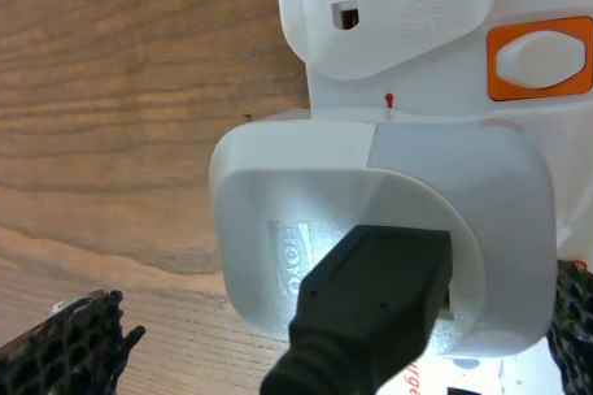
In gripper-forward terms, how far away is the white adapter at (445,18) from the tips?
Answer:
0.020 metres
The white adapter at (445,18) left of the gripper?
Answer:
no
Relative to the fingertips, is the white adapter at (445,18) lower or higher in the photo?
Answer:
higher
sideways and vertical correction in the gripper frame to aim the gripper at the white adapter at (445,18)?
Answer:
right by 0.027 metres, up by 0.061 metres
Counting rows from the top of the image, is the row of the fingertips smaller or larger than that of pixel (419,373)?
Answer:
smaller
